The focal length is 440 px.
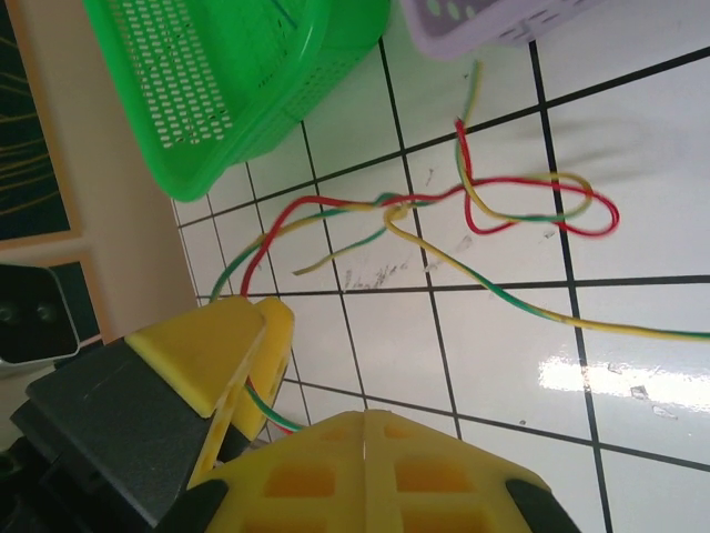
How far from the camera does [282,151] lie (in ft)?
1.325

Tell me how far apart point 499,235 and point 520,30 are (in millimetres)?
115

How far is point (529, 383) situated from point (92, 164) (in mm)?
617

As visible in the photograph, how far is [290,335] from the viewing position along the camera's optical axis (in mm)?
199

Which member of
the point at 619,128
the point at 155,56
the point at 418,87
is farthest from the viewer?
the point at 155,56

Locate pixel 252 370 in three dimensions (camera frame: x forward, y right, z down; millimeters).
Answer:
(193, -45, 44)

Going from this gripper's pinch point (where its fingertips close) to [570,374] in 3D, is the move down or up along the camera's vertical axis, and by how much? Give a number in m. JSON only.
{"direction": "down", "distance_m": 0.028}

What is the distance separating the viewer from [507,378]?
0.294 m

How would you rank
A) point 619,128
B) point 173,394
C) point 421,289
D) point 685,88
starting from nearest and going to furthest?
point 173,394 → point 685,88 → point 619,128 → point 421,289

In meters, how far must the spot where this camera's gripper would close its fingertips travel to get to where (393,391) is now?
0.293

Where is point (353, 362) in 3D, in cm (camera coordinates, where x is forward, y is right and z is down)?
(40.6, -0.1, 8.5)

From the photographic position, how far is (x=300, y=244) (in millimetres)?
419

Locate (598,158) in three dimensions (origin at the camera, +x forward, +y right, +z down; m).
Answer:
(0.225, 0.126, -0.058)

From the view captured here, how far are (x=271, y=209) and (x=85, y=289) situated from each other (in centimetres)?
33.7

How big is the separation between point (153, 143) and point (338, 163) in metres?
0.166

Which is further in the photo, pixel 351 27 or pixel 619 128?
pixel 351 27

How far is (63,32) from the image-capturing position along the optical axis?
1.934 feet

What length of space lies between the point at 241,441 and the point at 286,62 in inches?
7.46

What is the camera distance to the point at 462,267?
293 millimetres

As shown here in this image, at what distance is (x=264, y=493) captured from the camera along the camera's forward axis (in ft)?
0.205

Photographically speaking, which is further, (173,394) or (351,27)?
(351,27)

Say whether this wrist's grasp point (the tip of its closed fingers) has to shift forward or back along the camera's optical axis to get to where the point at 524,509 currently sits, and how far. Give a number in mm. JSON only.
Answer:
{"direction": "back", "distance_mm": 37}

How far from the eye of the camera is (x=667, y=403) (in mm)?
229

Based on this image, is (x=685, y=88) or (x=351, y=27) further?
(x=351, y=27)

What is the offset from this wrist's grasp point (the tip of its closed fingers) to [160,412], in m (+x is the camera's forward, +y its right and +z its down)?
(0.031, -0.057, 0.006)

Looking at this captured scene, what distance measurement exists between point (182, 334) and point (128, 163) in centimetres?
59.3

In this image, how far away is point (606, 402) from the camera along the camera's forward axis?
0.251 m
